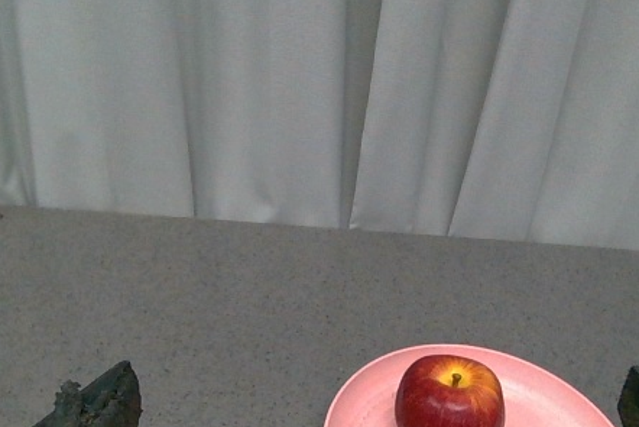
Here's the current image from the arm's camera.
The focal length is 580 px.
Determine the axial distance between the fingertips and the apple @ x=448, y=407.
Answer:
approx. 21.6 centimetres
Exercise: find the lateral displacement from the fingertips to the apple @ x=448, y=407.
Answer:
7.6 centimetres to the right
